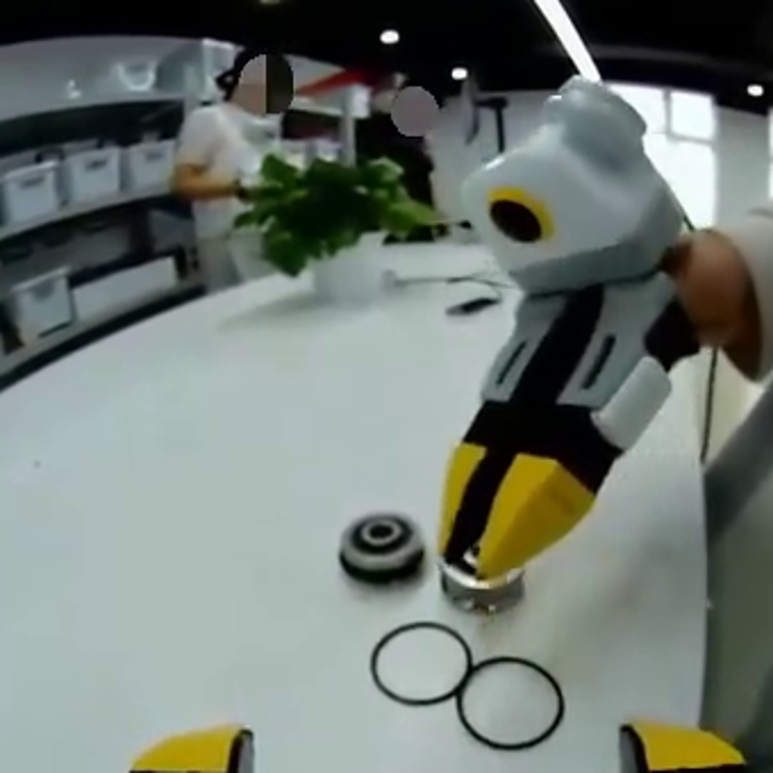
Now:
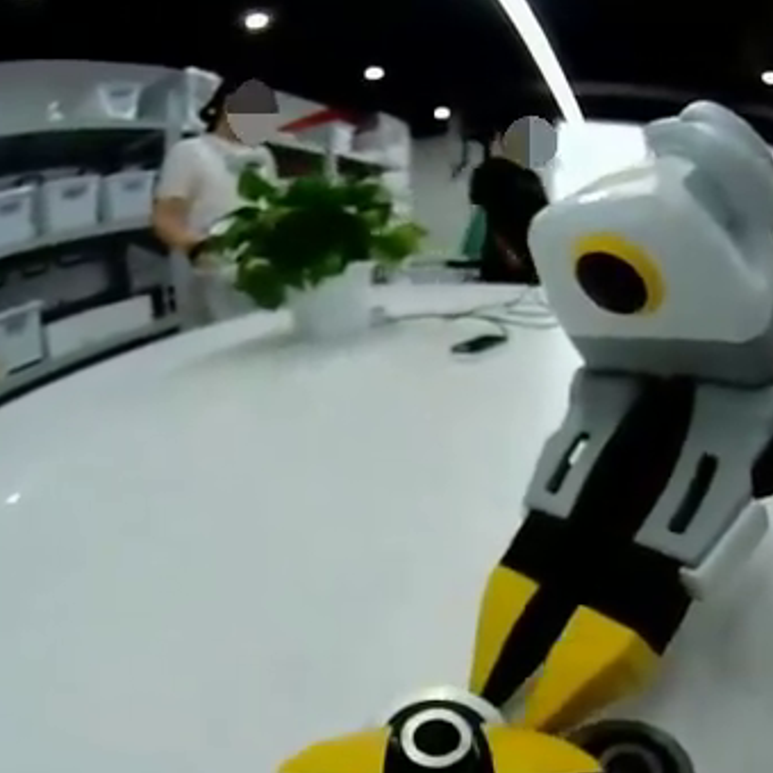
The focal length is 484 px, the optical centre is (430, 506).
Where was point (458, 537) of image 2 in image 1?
[423, 445]
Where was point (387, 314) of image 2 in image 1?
[397, 278]
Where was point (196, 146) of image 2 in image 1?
[214, 114]
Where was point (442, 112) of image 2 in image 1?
[459, 72]
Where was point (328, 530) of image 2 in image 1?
[336, 442]
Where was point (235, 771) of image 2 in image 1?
[271, 569]
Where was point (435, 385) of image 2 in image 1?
[433, 340]
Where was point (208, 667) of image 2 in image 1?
[255, 519]
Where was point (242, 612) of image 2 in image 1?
[278, 490]
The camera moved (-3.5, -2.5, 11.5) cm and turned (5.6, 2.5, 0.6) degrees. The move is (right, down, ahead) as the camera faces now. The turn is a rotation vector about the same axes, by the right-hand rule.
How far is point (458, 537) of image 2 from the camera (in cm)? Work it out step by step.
Match in image 1: (423, 445)
Lens distortion: small
With the camera's turn undone = (423, 445) rotated by (-5.6, -2.5, -0.6) degrees = (402, 493)
Parallax in x = 402 - 458 = -56 px
Pixels from centre = 402 - 430 = -28 px
Depth = (focal length * move right - pixels from centre * move ahead) / parallax = (484 * (-3.5) - (-28) * 11.5) / (-56) = (-1694 - (-322)) / (-56) = -1372 / (-56) = 24.5 cm
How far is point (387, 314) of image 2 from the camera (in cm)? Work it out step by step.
Match in image 1: (397, 278)
Lens distortion: too large to triangulate
Estimated depth: about 89.6 cm
